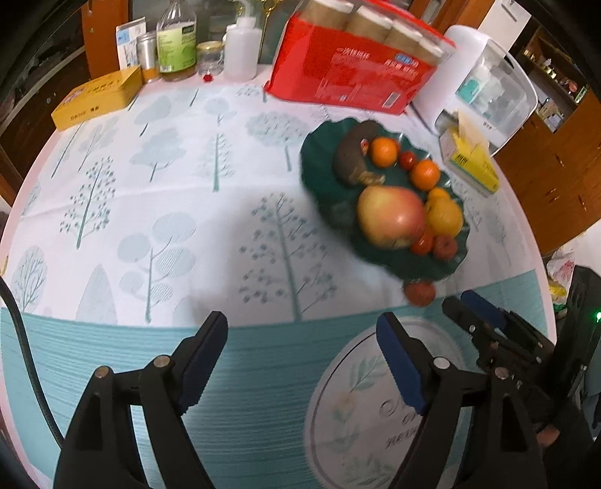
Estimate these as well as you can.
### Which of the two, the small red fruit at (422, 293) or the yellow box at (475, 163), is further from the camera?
The yellow box

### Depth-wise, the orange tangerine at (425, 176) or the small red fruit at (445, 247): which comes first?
The small red fruit

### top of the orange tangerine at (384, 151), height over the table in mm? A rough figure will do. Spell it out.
Forty-two millimetres

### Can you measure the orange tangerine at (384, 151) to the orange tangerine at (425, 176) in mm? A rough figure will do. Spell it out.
Sixty-three millimetres

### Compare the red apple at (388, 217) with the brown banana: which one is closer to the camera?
The red apple

